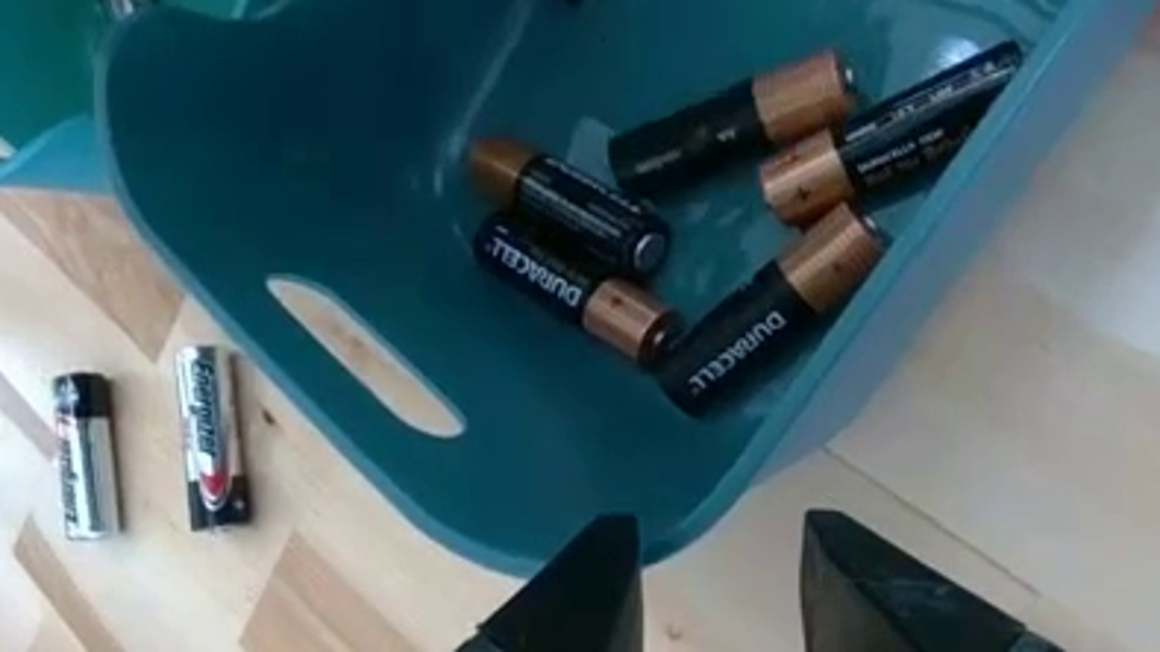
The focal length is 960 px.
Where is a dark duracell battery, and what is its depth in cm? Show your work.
Location: (908, 133)
Edges: (883, 103), (919, 174)
Apparent span = √((919 − 883)² + (174 − 103)²) = 80 px
Real span ≈ 1.4 cm
Depth = focal length × real span / apparent span = 960 × 1.4 / 80 = 16.8 cm
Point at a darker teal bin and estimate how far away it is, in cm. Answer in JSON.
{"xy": [295, 118], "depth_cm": 19.6}
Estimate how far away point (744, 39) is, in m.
0.193
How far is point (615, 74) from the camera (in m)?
0.207
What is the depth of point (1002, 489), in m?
0.169
